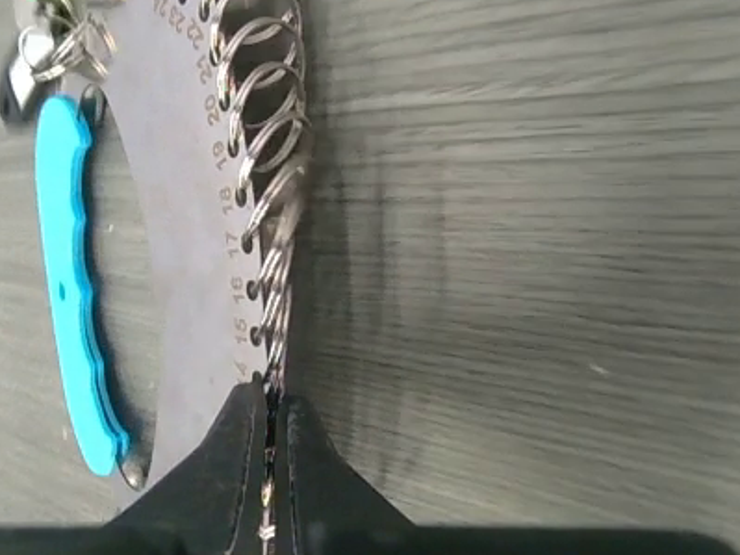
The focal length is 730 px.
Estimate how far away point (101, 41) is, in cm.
18.7
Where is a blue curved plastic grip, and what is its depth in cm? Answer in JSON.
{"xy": [62, 134], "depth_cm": 20.8}
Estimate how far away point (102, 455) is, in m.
0.227
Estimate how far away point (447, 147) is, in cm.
13.9
